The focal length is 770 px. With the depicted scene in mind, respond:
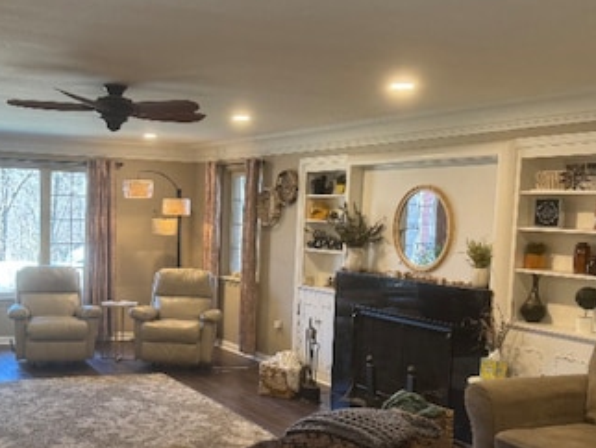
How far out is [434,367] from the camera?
592cm

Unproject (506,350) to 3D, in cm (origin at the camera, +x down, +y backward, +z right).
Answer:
(89, -557, 142)

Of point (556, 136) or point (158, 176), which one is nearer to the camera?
point (556, 136)

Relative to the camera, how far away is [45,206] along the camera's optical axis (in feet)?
28.6

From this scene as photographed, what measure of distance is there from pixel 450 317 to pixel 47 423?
9.90 ft

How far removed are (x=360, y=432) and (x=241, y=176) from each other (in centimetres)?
550

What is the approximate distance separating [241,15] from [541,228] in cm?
299

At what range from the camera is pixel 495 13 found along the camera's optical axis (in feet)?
10.6

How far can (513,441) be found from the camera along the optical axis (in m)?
4.08

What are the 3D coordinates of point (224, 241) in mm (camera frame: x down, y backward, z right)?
(209, -9032, -867)

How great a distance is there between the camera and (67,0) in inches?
117

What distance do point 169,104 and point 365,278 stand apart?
274 cm

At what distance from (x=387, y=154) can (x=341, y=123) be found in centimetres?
50

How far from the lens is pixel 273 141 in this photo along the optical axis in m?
8.03

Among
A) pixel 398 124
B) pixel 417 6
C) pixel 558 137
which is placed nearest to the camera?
pixel 417 6

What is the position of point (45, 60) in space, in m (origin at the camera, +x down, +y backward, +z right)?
(-0.90, -4.12, -1.38)

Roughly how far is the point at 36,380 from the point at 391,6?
16.2 ft

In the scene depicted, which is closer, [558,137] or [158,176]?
[558,137]

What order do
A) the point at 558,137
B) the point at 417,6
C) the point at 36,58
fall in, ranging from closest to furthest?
the point at 417,6 → the point at 36,58 → the point at 558,137

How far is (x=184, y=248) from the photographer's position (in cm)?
962

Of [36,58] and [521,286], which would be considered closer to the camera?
[36,58]

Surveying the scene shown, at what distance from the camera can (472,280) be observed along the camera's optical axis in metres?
5.98

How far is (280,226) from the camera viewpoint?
8.07 metres
